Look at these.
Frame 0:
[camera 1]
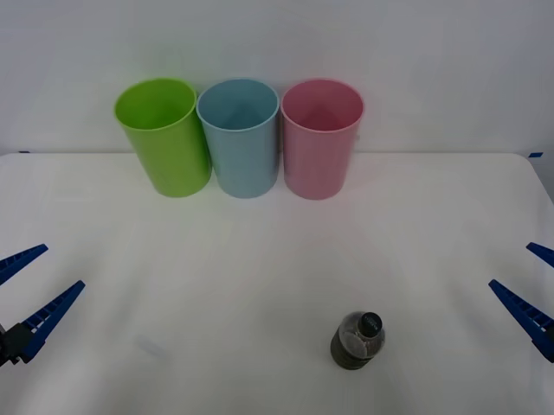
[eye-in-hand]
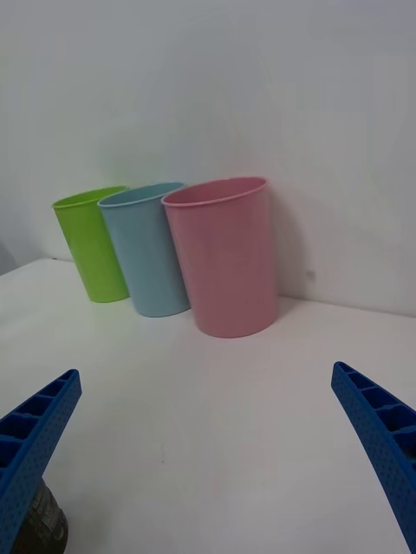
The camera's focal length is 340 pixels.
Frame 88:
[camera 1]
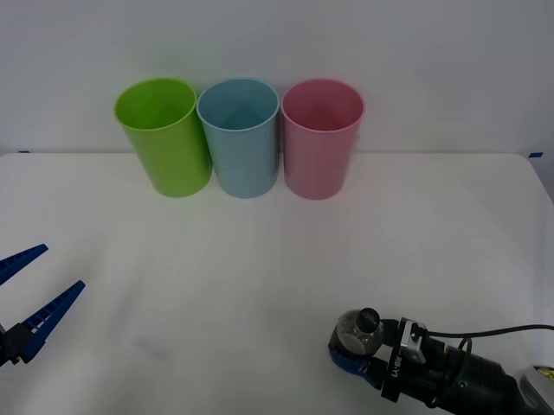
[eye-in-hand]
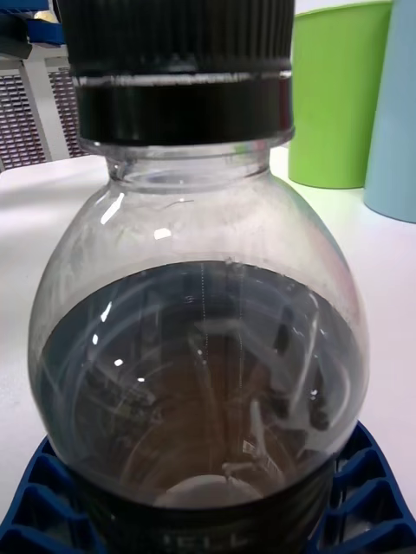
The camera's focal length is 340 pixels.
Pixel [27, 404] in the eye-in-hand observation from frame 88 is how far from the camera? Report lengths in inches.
~8.2in.
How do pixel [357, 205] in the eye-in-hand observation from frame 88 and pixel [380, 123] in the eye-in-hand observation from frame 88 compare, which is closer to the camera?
Pixel [380, 123] in the eye-in-hand observation from frame 88.
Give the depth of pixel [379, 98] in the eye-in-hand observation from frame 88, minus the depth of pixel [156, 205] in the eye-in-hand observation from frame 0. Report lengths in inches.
-6.5in.
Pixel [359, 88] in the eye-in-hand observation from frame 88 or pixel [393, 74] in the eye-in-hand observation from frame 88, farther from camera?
Pixel [359, 88] in the eye-in-hand observation from frame 88.
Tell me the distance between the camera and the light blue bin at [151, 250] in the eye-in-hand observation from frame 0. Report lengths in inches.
~22.9in.
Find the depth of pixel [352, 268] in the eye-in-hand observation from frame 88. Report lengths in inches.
~12.4in.
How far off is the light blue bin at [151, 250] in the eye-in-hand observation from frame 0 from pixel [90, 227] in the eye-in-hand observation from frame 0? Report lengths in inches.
~6.5in.
